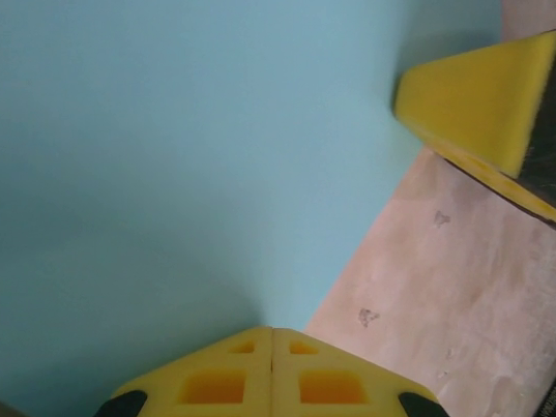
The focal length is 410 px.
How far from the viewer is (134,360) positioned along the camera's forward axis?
0.079m

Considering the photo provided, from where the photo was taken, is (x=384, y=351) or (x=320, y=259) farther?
(x=384, y=351)

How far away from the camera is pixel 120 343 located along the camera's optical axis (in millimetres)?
76

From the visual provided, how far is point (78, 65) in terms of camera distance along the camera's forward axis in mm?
63

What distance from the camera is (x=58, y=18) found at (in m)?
0.060

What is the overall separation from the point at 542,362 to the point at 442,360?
0.669ft

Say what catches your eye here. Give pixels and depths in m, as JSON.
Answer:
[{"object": "paper", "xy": [214, 155], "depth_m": 0.084}, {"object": "sheet", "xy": [174, 135], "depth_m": 0.077}]

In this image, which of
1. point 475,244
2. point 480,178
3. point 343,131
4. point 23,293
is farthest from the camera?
point 475,244

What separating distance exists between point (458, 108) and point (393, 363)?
9.6 cm

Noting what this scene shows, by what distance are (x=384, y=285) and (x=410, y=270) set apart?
0.055 feet

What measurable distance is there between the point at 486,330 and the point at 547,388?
203 millimetres

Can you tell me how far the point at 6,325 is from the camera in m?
0.063

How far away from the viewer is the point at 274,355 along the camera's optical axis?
0.250 feet

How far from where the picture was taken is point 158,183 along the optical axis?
0.250 feet

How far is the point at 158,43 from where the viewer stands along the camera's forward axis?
0.072 meters

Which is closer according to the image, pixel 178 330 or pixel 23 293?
pixel 23 293

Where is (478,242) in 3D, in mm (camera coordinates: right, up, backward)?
(94, -16, -193)

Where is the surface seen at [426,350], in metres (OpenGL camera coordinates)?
(0.061, -0.059, -0.170)
